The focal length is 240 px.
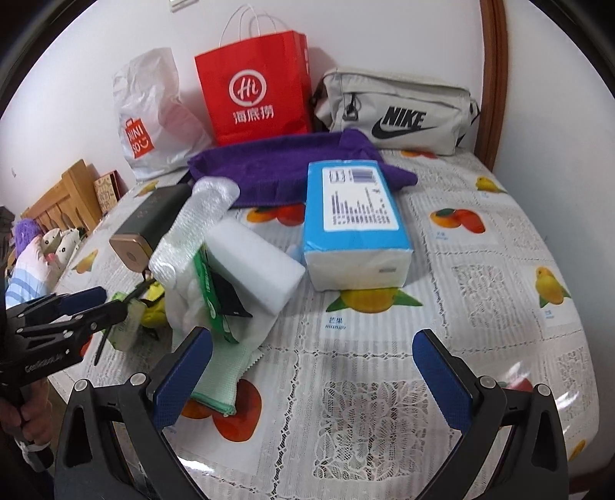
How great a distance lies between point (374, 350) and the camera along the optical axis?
0.581ft

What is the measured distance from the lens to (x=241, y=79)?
1.230 feet

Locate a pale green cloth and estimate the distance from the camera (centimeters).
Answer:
(219,381), 15.7 centimeters

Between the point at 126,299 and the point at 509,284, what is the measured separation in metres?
0.41

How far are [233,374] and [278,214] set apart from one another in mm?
215

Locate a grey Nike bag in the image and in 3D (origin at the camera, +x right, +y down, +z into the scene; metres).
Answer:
(396,112), at (0.168, -0.300, 0.386)

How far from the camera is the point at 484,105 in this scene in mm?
415

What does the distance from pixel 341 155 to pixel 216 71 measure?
34.1 cm

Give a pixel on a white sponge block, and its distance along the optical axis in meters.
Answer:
(253, 262), 0.173 meters

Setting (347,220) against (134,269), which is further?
(134,269)

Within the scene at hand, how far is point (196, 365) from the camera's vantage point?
0.09 metres

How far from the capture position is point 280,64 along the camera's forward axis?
34.9 cm

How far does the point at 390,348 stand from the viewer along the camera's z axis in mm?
176

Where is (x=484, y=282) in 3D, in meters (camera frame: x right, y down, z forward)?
(0.185, 0.023, 0.205)

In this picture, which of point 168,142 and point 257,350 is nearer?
point 257,350

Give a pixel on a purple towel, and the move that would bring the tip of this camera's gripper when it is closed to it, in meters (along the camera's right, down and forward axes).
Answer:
(276, 169), offset (-0.066, -0.204, 0.277)

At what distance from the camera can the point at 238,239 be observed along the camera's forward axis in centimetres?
17.6

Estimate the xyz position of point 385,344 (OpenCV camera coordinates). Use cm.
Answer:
(5.9, 6.8, 17.9)

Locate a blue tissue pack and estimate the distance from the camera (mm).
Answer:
(355, 227), 193 mm

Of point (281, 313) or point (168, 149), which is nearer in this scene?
point (281, 313)

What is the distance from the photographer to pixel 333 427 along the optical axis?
0.14 m

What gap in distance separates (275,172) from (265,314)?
286 mm
